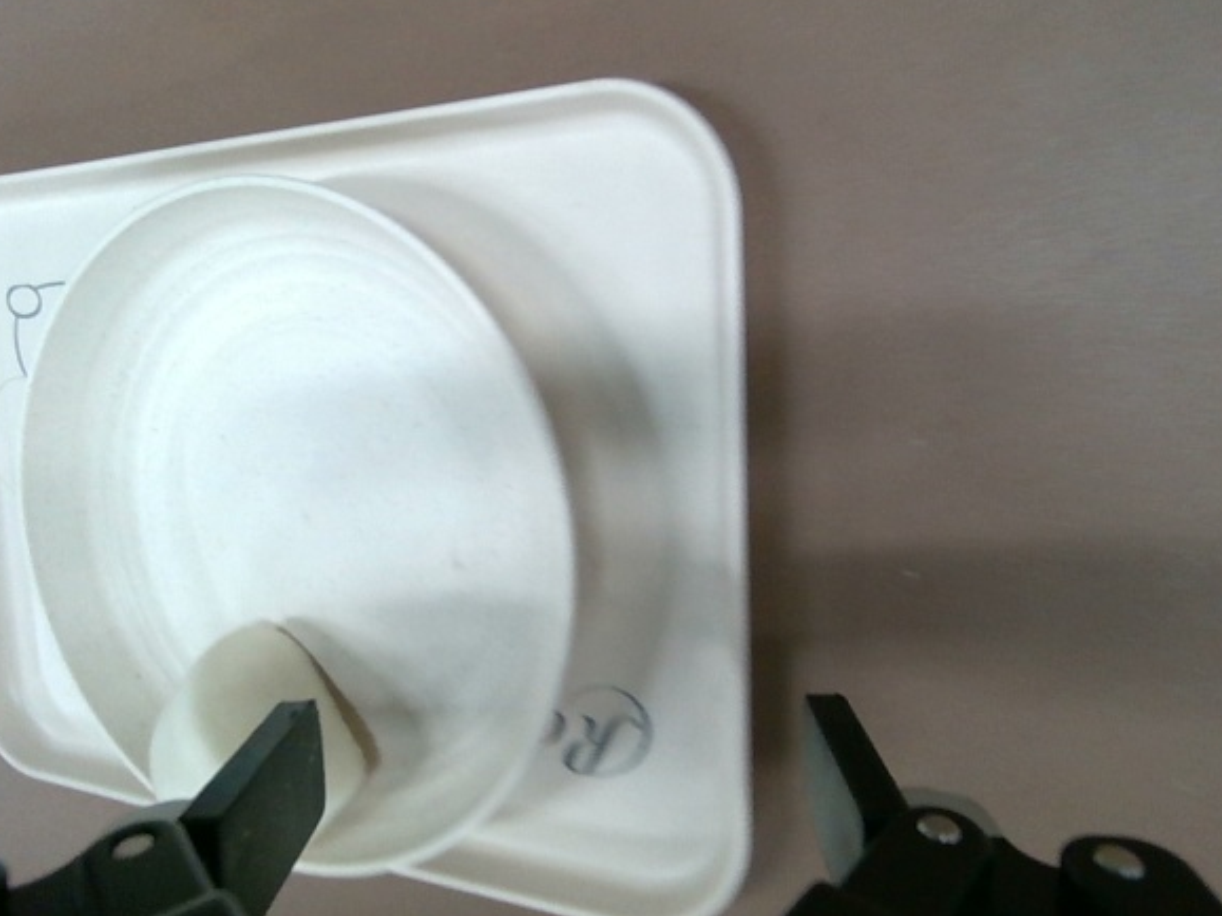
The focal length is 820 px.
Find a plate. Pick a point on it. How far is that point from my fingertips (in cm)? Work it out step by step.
Where the fingertips would meet: at (563, 712), depth ≈ 16.4 cm
Plate: at (285, 427), depth ≈ 25.9 cm
Ahead = object depth - fingertip depth = 25.9 - 16.4 = 9.5 cm
Right of the fingertips ≈ -9.5 cm
Down from the fingertips ≈ -5.6 cm
Total distance = √(ahead² + right² + down²) = √(9.5² + (-9.5)² + (-5.6)²) = 14.6 cm
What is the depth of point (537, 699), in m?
0.235
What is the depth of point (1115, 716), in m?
0.186
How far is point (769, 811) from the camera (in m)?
0.220
